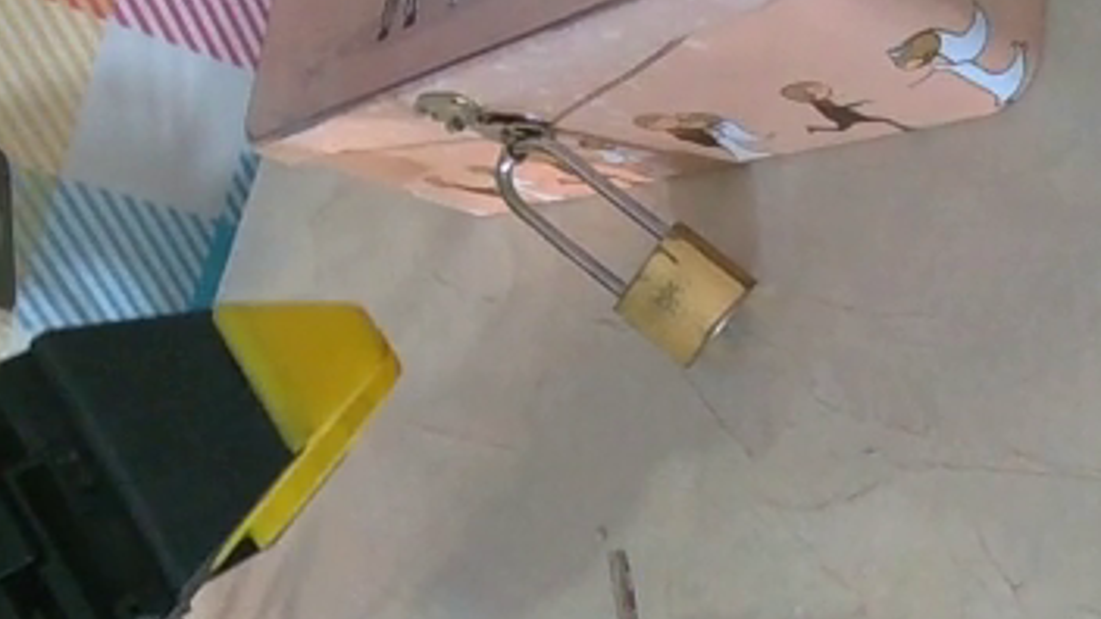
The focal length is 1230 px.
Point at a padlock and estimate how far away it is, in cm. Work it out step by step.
Position in the image: (689, 289)
Opposite edges: (502, 150), (722, 326)
Size in pixels = sqrt((722 - 502)^2 + (326 - 150)^2) = 282 px
Actual size ≈ 7.3 cm
Distance = focal length * actual size / size in pixels = 1230 * 7.3 / 282 = 31.8 cm
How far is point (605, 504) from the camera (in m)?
0.35
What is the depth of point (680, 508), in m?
0.33
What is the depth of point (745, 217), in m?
0.33
